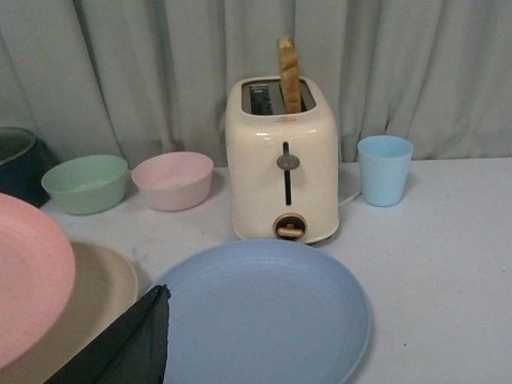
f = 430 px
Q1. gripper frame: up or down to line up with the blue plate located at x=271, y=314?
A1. In the end effector's frame, the vertical direction toward the blue plate located at x=271, y=314 is down.

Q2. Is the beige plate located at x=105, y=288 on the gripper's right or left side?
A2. Left, that's it.

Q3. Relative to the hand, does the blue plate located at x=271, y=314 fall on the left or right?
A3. Left!

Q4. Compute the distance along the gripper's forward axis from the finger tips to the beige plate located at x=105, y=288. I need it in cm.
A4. Still 28.2 centimetres.

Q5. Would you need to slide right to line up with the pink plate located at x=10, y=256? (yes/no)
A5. No.

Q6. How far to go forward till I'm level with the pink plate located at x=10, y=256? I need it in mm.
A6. 250 millimetres.

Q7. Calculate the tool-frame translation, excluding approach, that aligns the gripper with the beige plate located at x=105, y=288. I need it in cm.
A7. Move 21.7 centimetres to the left and 26.2 centimetres down.

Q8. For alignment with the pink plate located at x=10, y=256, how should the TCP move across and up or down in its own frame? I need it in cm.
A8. The sideways and vertical offset from the gripper's axis to the pink plate located at x=10, y=256 is 28.4 centimetres to the left and 19.3 centimetres down.

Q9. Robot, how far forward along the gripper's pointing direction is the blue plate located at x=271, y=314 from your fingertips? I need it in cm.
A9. About 24.1 centimetres.

